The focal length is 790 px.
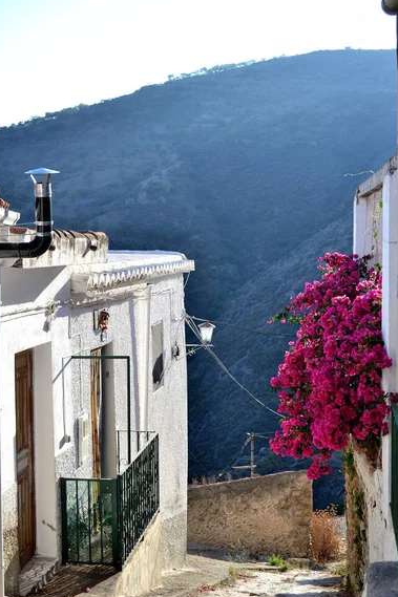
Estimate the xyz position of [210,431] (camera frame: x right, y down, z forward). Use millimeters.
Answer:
(465, 5373, 31782)

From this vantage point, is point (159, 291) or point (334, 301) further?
point (159, 291)

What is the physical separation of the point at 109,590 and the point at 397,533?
3311 millimetres

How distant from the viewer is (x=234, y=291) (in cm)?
4085

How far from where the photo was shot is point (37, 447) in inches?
290

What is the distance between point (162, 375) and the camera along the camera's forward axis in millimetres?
12101

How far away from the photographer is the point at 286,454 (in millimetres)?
6654

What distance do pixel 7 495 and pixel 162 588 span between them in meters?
4.19

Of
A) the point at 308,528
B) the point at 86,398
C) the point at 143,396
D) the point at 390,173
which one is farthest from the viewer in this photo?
the point at 308,528

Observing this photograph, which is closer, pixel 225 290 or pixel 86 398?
pixel 86 398

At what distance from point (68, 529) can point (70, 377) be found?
1.46m

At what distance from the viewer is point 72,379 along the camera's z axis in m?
7.91

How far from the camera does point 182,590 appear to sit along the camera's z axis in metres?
9.63

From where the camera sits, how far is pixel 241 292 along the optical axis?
4023 centimetres

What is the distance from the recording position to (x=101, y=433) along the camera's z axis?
363 inches

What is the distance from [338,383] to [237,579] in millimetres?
6080

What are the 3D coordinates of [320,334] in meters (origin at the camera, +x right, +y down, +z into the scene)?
(1.05, 0.31, 6.81)

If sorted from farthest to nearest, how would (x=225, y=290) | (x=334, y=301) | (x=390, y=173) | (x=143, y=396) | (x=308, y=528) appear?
(x=225, y=290) > (x=308, y=528) > (x=143, y=396) > (x=334, y=301) > (x=390, y=173)

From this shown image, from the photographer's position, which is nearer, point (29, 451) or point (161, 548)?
point (29, 451)

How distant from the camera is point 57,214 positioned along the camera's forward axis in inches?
1858

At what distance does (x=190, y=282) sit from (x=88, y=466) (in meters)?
33.6

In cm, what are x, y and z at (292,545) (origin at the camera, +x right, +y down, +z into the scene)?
(174, 459, 1466)

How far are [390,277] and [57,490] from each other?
384cm
